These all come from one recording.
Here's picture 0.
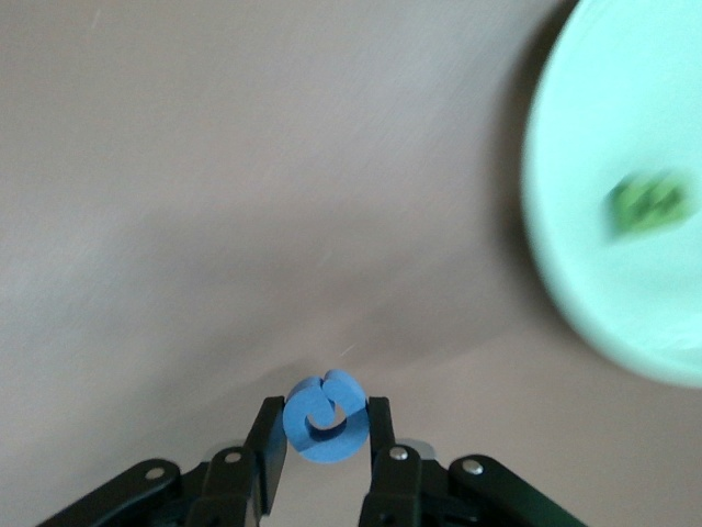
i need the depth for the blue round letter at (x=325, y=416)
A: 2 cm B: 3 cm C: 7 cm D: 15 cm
D
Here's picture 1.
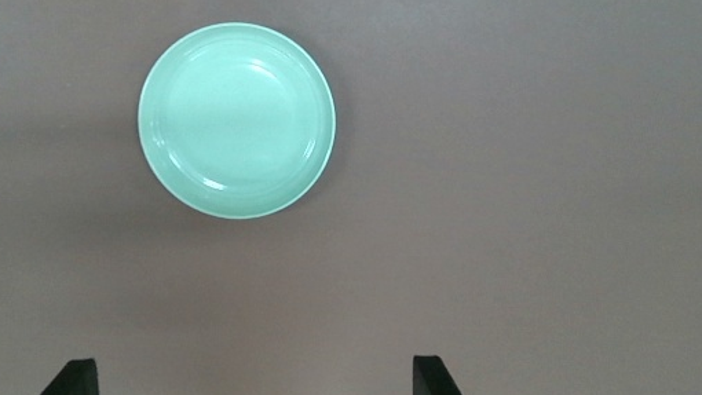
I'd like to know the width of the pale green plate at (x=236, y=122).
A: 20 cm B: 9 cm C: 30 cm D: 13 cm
A
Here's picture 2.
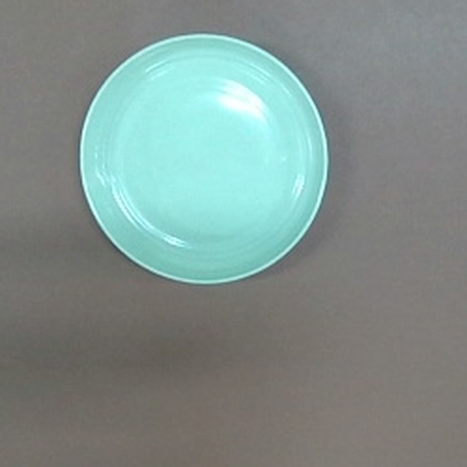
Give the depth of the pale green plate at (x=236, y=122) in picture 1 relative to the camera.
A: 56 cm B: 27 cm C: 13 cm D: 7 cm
A
